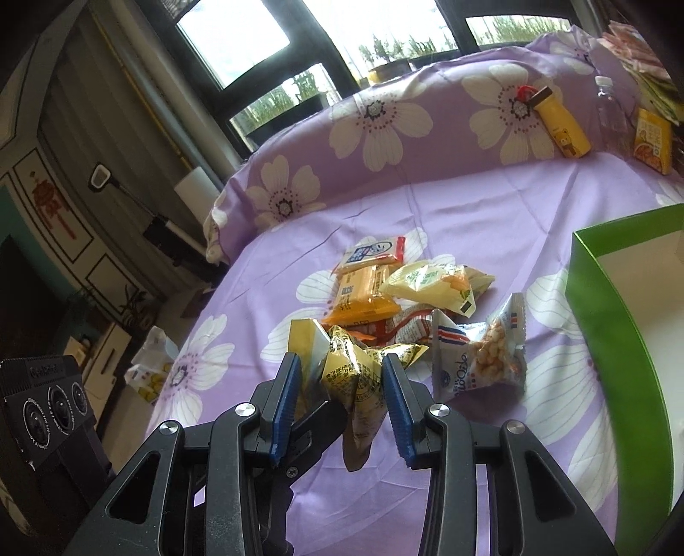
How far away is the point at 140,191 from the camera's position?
1.134 m

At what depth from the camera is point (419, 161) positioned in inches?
17.84

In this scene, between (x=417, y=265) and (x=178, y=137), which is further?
(x=178, y=137)

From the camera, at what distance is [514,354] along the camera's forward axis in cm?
15.1

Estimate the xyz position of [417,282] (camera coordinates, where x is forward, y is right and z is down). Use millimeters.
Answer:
(235, 70, -9)

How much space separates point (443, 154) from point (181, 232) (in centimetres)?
124.8

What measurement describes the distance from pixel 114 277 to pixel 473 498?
2543 mm

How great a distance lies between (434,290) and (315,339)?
0.135m

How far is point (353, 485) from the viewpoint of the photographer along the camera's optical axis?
0.543ft

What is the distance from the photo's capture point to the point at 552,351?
157mm

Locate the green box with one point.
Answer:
(599, 321)

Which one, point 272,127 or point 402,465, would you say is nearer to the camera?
point 402,465

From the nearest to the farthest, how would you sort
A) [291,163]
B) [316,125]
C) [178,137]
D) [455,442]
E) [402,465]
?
[455,442] < [402,465] < [316,125] < [291,163] < [178,137]

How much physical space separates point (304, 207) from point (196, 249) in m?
0.887

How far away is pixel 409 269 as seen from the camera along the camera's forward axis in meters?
0.256

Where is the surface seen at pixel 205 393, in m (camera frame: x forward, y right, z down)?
(0.317, -0.190, 0.141)

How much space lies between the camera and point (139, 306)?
5.923 ft

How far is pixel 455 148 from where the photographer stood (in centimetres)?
41.3
